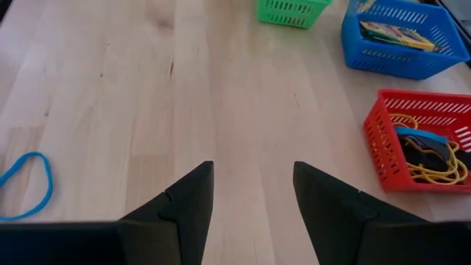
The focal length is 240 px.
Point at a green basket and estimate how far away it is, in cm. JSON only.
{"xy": [295, 13], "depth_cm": 36.5}
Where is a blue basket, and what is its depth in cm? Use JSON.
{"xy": [399, 61], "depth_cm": 33.3}
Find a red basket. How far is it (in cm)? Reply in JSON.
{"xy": [438, 110], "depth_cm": 29.4}
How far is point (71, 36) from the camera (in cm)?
33.1
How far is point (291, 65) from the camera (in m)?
0.35
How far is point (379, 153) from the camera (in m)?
0.27
